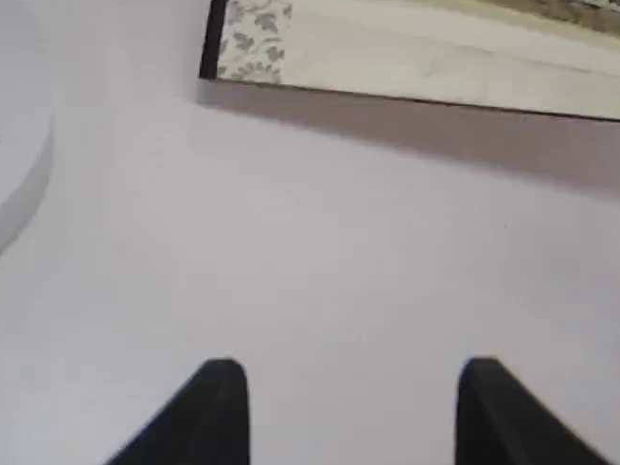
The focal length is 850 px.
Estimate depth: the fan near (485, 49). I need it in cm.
29.1 cm

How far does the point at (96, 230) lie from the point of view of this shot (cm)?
30.5 cm

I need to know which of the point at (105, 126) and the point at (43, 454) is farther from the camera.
the point at (105, 126)

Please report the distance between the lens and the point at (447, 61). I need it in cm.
29.3 cm

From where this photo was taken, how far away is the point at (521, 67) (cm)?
28.9 cm

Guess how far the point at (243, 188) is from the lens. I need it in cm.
32.5 cm

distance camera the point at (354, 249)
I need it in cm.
32.6 cm

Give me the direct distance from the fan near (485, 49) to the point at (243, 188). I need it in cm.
10.3 cm

